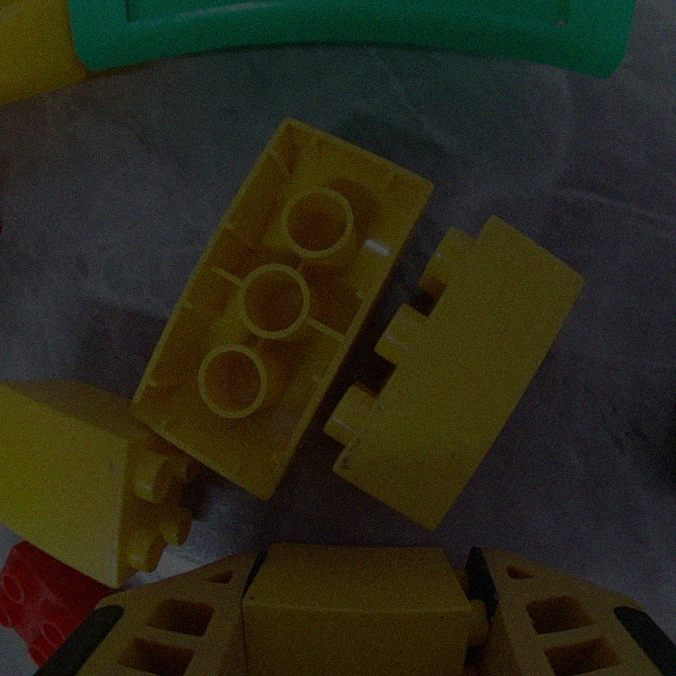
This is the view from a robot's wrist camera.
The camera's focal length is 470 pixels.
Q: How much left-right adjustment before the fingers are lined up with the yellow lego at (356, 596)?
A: left by 0.3 centimeters
